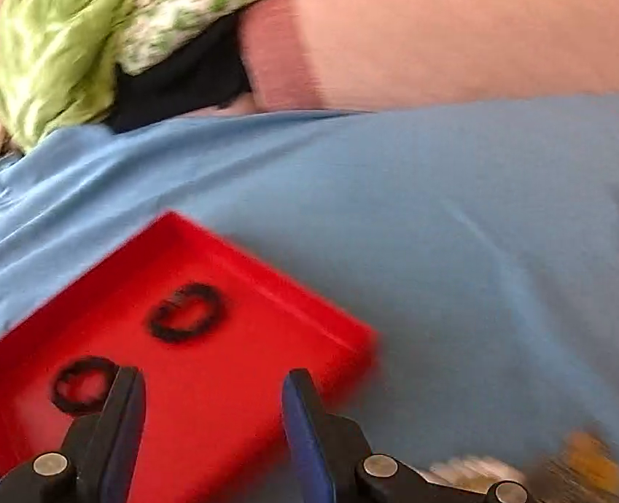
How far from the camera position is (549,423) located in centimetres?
20.4

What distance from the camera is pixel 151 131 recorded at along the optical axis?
0.56 m

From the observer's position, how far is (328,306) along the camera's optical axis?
0.26m

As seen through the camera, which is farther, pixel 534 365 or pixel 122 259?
pixel 122 259

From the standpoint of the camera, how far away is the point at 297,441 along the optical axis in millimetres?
95

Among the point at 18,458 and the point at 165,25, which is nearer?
the point at 18,458

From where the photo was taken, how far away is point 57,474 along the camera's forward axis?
63 millimetres

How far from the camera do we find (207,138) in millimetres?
533

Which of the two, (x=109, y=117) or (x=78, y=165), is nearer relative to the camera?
(x=78, y=165)

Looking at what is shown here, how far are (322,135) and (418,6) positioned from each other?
0.645 feet

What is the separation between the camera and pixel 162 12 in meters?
0.53

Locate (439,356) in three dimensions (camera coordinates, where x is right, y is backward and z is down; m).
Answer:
(0.079, -0.256, 0.061)

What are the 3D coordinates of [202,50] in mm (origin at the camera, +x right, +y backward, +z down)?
(-140, -573, -285)

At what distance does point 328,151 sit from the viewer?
46.3 centimetres

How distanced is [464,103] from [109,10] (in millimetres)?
512

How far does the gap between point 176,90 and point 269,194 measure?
305mm

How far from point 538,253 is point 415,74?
29.7cm

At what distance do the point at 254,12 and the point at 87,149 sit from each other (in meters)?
0.31

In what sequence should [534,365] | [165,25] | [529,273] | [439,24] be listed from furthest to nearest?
1. [165,25]
2. [439,24]
3. [529,273]
4. [534,365]

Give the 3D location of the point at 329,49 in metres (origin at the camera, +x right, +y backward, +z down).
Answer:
(0.034, -0.508, -0.243)

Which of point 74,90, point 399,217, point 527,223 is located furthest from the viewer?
point 74,90

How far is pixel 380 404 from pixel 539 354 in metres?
0.10

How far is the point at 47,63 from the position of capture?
0.55 m
